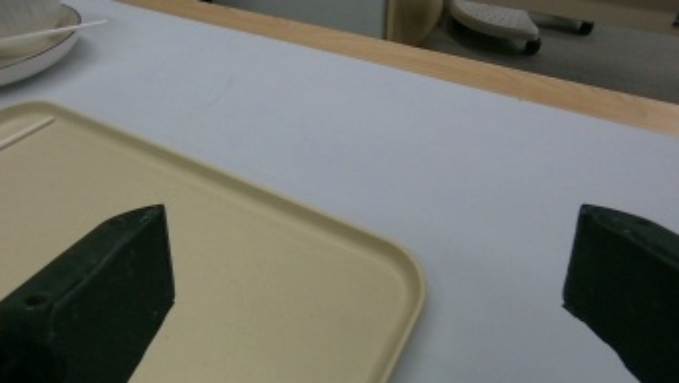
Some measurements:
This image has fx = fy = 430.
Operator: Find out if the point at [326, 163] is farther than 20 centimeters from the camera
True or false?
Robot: true
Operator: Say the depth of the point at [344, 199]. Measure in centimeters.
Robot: It's about 29.1 centimeters away.
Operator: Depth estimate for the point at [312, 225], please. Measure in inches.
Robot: Depth: 10.6 inches.
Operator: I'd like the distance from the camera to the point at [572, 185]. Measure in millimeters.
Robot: 302 millimeters, roughly.
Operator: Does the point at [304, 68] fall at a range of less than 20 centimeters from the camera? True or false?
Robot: false
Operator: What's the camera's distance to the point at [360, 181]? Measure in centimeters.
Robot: The camera is 30.5 centimeters from the point at [360, 181].
